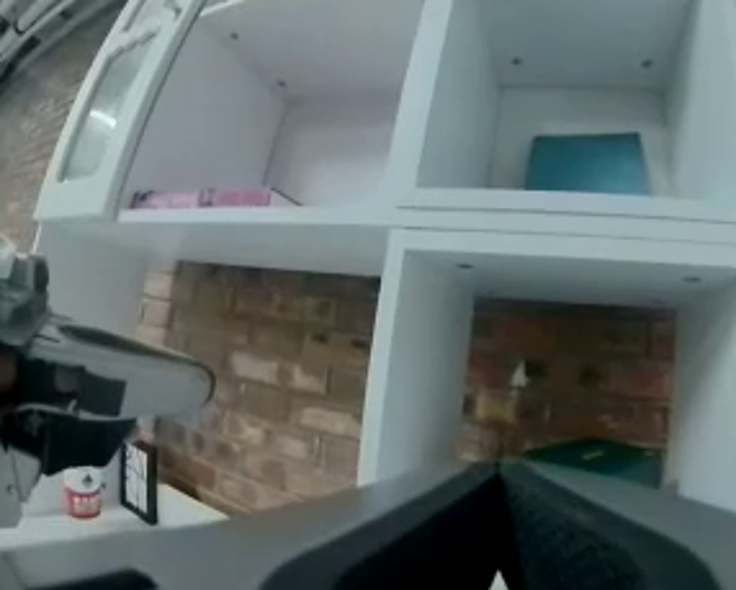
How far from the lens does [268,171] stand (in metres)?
0.726

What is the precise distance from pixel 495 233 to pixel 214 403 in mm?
716

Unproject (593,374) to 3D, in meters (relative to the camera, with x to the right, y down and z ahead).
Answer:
(0.307, 0.118, 0.476)

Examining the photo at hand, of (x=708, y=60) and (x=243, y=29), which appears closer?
(x=708, y=60)

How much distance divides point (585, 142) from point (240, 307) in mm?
681

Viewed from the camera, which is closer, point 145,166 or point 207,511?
point 145,166

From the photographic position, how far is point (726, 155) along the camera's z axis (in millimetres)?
222

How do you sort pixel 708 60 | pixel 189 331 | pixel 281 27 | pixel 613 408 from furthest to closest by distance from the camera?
pixel 189 331 → pixel 281 27 → pixel 613 408 → pixel 708 60

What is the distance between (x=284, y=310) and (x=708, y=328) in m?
0.658

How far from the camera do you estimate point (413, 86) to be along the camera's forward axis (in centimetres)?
31.5

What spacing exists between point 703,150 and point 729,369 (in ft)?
0.742

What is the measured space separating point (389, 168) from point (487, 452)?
0.431 m

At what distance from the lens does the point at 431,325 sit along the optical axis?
34.7 cm

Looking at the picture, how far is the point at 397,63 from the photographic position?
546 millimetres

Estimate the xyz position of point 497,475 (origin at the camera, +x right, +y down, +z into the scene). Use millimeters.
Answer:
(33, 51, 99)

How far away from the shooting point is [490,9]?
39.0cm

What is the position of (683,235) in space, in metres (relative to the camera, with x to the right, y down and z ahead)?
(0.205, -0.038, 0.198)

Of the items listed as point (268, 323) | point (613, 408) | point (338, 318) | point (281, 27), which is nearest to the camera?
point (613, 408)

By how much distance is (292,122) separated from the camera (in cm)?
72.2

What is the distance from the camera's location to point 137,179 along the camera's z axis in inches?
20.31

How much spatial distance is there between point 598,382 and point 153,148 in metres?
0.704

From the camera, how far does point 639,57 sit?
376 mm

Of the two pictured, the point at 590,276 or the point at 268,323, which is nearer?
the point at 590,276
